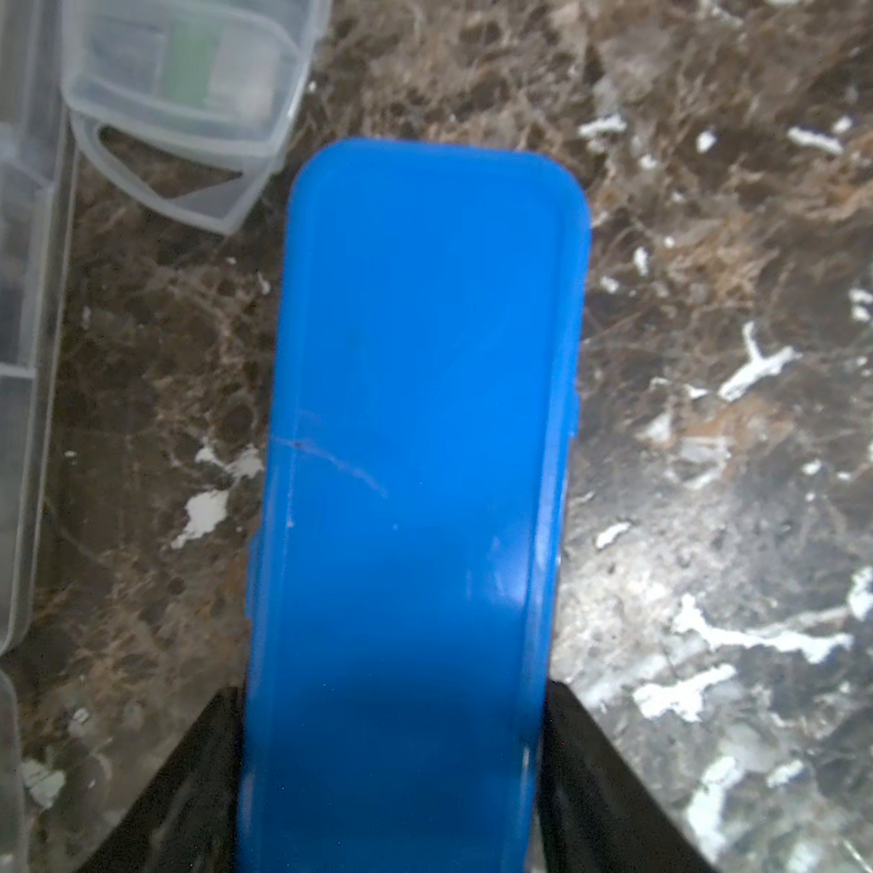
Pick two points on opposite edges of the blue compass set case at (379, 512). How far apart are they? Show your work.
True size ≈ 4.7 cm
Edges: (264, 500), (560, 532)
Apparent size = √((560 - 264)² + (532 - 500)²) = 298 px
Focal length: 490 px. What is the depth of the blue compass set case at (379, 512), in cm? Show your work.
Distance from the camera = focal length · true size / apparent size = 490 · 4.7 / 298 = 7.7 cm
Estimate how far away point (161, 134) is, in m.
0.082
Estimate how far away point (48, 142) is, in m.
0.089
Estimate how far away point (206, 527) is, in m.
0.098
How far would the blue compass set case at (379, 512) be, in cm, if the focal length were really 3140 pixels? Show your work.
Distance from the camera = focal length · true size / apparent size = 3140 · 4.7 / 298 = 49.5 cm
